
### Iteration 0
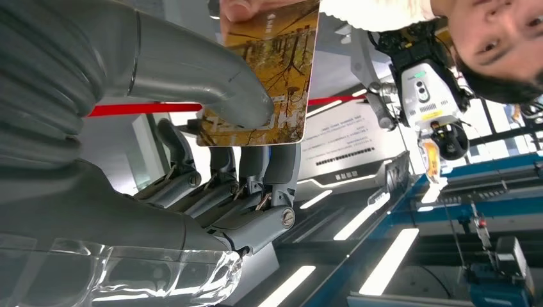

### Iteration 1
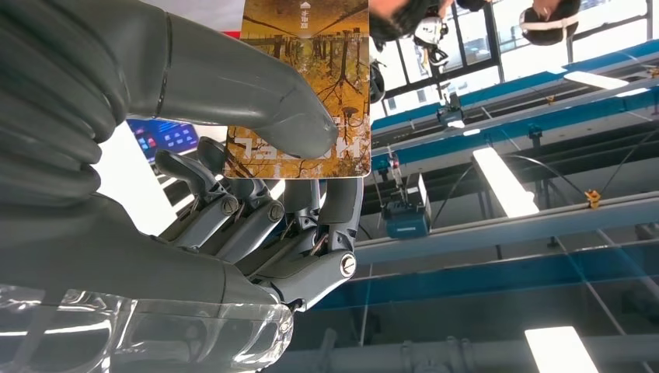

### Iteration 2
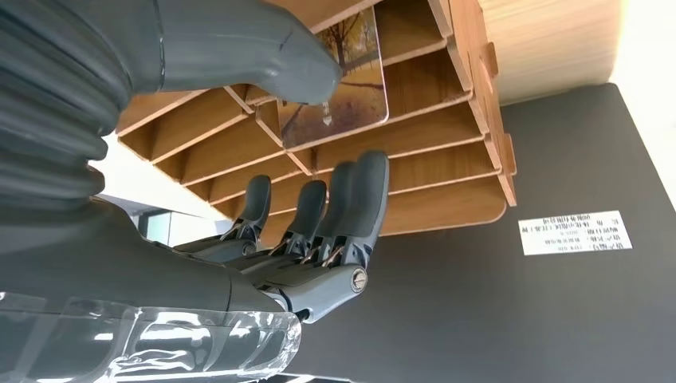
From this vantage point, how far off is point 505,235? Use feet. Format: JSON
{"estimate_ft": 0.9}
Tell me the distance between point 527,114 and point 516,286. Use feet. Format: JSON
{"estimate_ft": 0.5}
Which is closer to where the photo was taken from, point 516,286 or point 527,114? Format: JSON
{"estimate": "point 516,286"}
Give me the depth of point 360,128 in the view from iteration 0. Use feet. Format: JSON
{"estimate_ft": 22.9}
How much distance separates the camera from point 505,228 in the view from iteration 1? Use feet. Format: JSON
{"estimate_ft": 6.5}
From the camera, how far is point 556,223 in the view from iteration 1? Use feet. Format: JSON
{"estimate_ft": 6.2}
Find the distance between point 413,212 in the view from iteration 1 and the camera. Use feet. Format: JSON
{"estimate_ft": 6.6}
